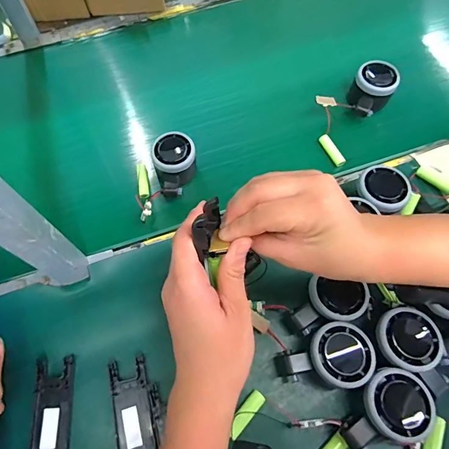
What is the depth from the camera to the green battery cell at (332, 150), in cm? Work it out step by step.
Opposite edges: (320, 135), (342, 166)
Actual size across the line of sight ≈ 5.2 cm
Size in the image = √((342 − 320)² + (166 − 135)²) = 38 px
Focal length ≈ 370 px
Distance from the camera = focal length × actual size ÷ size in the image = 370 × 5.2 ÷ 38 = 50.6 cm
